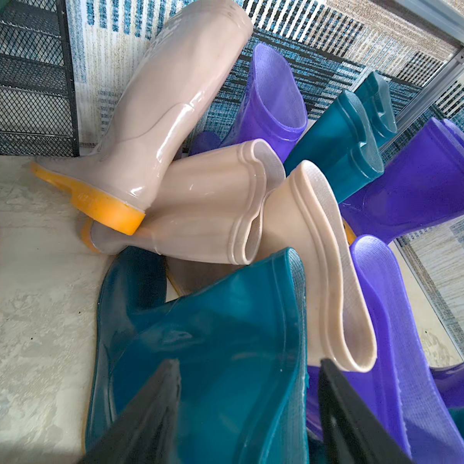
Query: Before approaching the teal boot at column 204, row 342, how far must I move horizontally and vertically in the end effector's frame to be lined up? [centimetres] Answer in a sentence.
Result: To line the gripper up with the teal boot at column 204, row 342 in its own frame, it should move 4.1 centimetres left and 10.3 centimetres down.
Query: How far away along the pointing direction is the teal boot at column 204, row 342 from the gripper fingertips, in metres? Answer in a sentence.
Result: The fingertips would draw even with the teal boot at column 204, row 342 after a forward move of 0.100 metres.
